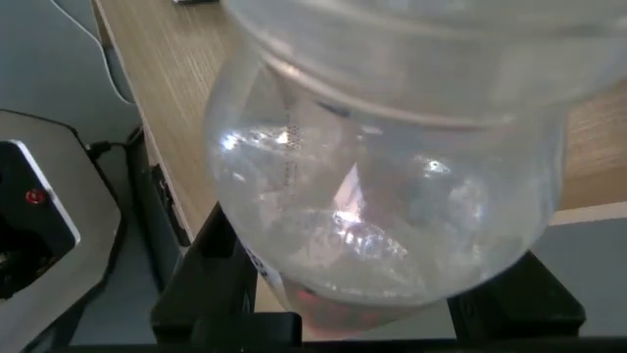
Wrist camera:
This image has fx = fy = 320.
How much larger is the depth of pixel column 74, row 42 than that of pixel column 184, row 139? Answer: 602 millimetres.
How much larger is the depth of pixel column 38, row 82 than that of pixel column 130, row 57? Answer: 532 millimetres.
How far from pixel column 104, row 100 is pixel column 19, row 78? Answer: 192 millimetres.
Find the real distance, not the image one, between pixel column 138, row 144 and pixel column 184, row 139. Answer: 713 millimetres.
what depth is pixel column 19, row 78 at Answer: 817 millimetres.
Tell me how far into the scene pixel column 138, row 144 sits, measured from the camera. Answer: 903 millimetres.
